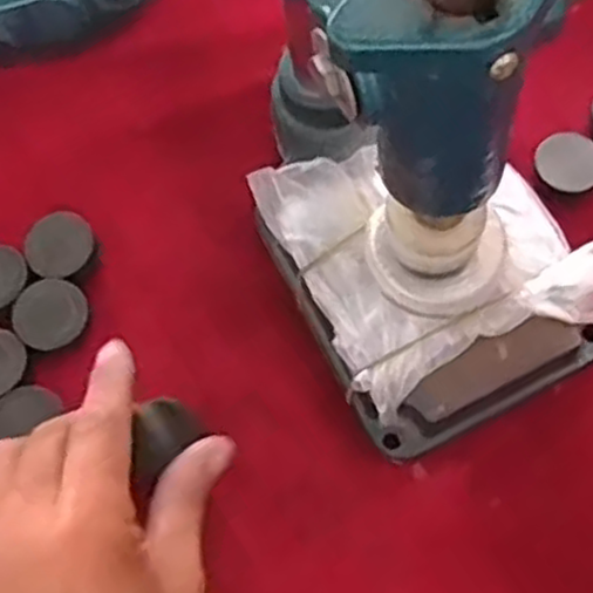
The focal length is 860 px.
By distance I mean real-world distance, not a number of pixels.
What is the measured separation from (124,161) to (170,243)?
51 mm

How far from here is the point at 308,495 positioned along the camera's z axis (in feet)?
1.234

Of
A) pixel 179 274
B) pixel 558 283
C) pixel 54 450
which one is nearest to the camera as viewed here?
pixel 54 450

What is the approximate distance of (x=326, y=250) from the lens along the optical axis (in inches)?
15.11

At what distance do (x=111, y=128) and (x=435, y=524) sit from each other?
0.248m

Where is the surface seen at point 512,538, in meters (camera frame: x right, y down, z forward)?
(0.090, 0.100, 0.361)

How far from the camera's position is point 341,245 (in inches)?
15.04

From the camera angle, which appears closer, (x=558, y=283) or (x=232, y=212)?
(x=558, y=283)

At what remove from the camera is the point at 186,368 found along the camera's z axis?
0.396m

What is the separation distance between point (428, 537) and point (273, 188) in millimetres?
162

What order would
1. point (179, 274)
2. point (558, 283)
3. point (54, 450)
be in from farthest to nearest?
point (179, 274) > point (558, 283) > point (54, 450)

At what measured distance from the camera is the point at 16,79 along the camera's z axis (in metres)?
0.463

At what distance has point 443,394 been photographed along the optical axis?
35.6 centimetres

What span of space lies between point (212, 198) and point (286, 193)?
0.055 m

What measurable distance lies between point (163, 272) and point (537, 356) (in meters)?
0.175

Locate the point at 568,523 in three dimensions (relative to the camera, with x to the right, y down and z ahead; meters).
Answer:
(0.114, 0.094, 0.362)

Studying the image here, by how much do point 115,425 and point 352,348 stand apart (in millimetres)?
102

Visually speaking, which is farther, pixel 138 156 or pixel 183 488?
pixel 138 156

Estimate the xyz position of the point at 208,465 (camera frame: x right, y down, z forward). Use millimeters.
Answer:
(-36, 68, 357)

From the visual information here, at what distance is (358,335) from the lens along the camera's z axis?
0.366 metres

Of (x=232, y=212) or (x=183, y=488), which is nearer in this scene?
(x=183, y=488)

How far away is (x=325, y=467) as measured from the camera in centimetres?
37.9

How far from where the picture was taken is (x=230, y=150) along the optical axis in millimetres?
425
